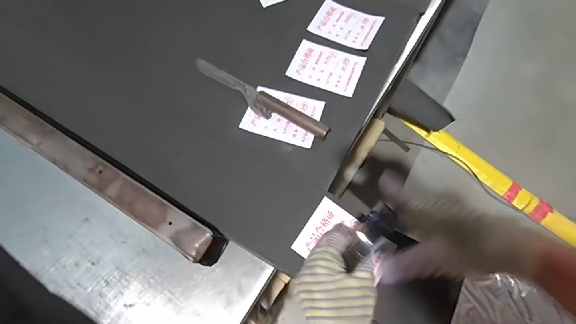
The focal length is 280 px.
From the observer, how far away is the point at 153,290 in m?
0.372

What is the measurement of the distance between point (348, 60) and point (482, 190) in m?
1.072

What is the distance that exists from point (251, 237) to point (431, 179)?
1.070m

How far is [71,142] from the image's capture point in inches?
14.68

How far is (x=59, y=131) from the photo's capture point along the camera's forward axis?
379mm

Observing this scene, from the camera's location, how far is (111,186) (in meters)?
0.347

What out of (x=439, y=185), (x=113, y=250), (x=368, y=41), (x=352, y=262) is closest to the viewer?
(x=352, y=262)

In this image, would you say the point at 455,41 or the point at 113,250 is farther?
the point at 455,41

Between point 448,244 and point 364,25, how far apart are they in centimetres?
35.6

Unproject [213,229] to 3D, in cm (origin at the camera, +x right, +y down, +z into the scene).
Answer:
(-8.9, 8.1, 34.0)

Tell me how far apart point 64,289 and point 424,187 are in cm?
118.5

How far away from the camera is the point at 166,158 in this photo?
1.325ft

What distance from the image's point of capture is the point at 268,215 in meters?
0.361

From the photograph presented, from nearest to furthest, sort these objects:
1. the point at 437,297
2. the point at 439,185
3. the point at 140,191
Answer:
the point at 437,297 < the point at 140,191 < the point at 439,185

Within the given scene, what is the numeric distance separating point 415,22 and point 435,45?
97.3 cm

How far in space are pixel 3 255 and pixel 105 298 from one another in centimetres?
15.7

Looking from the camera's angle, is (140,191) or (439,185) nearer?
(140,191)

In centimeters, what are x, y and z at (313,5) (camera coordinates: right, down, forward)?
(4.3, -25.9, 47.2)

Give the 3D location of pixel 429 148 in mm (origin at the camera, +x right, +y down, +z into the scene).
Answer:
(629, -59, 1259)

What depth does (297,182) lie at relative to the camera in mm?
376

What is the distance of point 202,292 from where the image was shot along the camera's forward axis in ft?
1.219

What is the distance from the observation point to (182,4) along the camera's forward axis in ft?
1.790

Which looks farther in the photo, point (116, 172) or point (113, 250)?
point (113, 250)
